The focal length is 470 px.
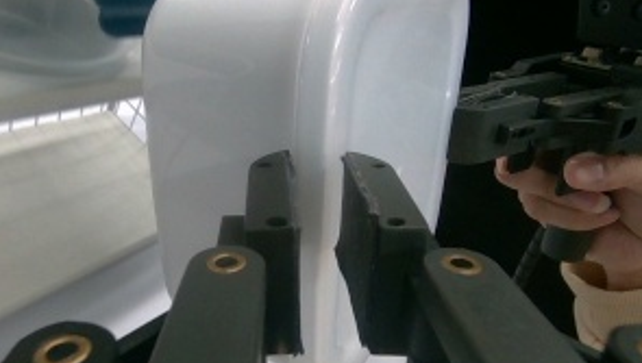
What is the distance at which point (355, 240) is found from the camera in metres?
0.10

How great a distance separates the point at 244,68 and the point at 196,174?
0.04 meters

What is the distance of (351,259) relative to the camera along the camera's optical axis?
9.9 cm

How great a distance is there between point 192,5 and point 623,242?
0.27 meters

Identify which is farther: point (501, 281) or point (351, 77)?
point (351, 77)

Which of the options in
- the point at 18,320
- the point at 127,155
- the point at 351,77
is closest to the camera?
the point at 351,77

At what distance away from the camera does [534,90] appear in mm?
243

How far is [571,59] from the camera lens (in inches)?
10.15

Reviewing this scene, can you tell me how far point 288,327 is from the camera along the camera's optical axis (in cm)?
8.6

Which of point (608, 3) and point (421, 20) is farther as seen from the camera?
point (608, 3)

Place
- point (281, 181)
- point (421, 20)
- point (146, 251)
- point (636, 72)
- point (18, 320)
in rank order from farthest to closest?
point (146, 251) → point (18, 320) → point (636, 72) → point (421, 20) → point (281, 181)

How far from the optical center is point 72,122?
0.46 meters

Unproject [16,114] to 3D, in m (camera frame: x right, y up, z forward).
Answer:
(-0.133, 0.030, 0.197)

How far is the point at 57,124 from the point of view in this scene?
1.450 feet

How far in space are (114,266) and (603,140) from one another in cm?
35.7

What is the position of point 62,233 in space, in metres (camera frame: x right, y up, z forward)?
(-0.209, -0.042, 0.364)

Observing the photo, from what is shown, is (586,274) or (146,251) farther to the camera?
(146,251)

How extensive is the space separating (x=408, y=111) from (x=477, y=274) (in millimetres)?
119

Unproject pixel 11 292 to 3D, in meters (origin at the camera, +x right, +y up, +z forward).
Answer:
(-0.217, -0.078, 0.310)

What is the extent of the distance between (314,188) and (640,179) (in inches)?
7.62

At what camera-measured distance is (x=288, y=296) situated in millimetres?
84

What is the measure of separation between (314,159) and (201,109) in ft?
0.16

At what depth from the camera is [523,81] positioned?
0.24 m
